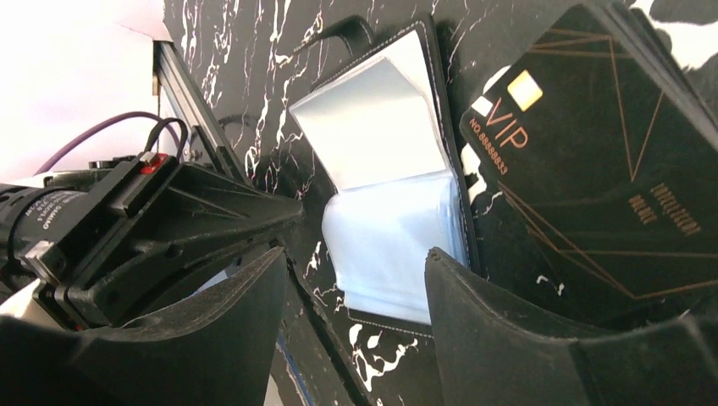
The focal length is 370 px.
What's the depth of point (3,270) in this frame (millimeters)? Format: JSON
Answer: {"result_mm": 188}
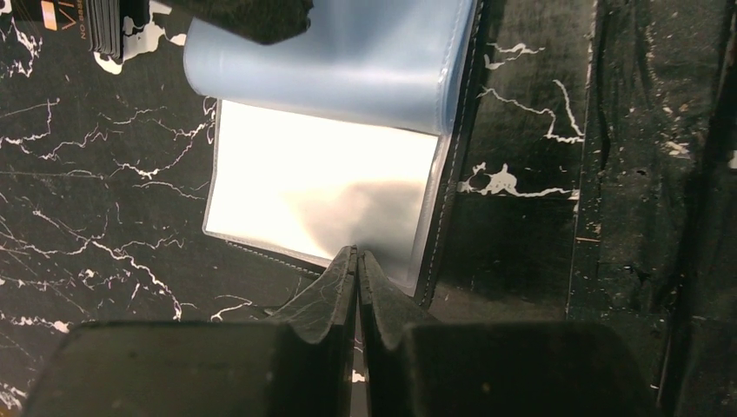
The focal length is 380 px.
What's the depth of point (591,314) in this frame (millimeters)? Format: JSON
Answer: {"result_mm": 133}
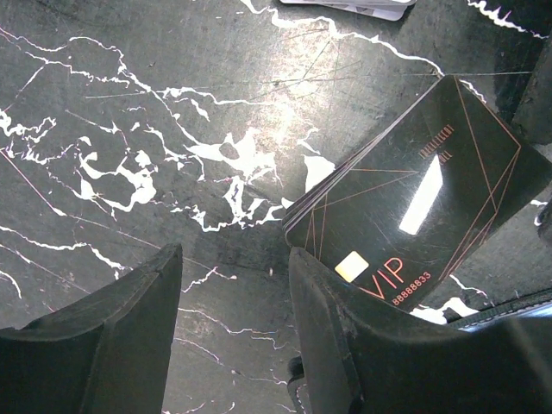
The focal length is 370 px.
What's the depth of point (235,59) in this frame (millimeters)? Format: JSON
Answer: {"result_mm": 161}
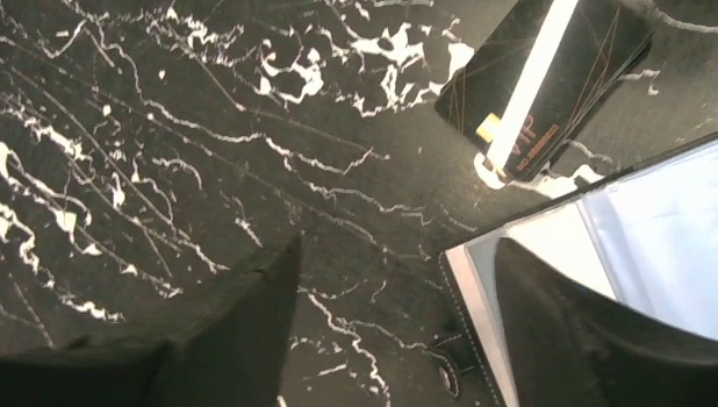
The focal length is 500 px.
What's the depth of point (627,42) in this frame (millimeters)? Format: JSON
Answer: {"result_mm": 199}
